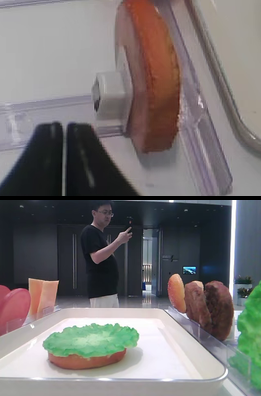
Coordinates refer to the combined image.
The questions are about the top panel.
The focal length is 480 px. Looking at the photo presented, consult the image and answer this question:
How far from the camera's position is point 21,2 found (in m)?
0.39

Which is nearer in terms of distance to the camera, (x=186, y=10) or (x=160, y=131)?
(x=160, y=131)

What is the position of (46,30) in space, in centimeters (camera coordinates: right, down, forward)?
(-6.7, -5.4, 38.0)

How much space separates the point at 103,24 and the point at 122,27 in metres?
0.08

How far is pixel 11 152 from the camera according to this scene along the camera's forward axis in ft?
1.08

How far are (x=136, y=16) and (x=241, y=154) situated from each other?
130 millimetres

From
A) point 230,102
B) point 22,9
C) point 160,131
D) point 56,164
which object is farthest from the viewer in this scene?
point 22,9

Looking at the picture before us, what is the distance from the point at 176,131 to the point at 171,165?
0.204 ft

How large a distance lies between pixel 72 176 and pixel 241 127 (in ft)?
0.89

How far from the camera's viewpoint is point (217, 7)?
0.41 meters

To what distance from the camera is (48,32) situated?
37.9cm

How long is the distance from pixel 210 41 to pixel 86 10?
10.2 centimetres

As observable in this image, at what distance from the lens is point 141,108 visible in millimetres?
284

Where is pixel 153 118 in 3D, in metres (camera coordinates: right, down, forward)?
(0.012, 0.011, 0.273)

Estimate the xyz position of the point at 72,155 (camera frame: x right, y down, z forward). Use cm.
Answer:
(-1.2, 1.2, 10.0)

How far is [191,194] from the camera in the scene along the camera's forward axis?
13.12 inches

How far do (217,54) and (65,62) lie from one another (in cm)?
11.6

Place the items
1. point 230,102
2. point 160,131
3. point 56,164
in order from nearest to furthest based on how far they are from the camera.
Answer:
point 56,164 < point 160,131 < point 230,102

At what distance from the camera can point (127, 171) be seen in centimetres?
33.4

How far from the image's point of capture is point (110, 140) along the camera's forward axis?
13.46 inches

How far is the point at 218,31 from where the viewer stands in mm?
397

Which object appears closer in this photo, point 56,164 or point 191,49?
point 56,164
